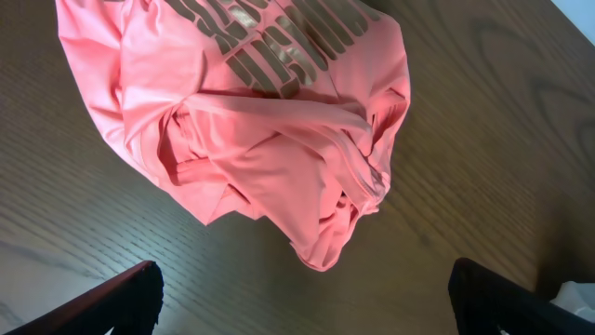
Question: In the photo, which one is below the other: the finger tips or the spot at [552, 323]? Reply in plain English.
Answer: The spot at [552, 323] appears below the finger tips in the photo.

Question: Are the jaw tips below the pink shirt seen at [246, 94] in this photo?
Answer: Yes.

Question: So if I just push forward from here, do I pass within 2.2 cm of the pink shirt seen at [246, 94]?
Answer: No

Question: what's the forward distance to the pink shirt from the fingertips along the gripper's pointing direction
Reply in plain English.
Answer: Ignoring sideways offset, the pink shirt is ahead of the fingertips along the tool axis by 18.1 cm.

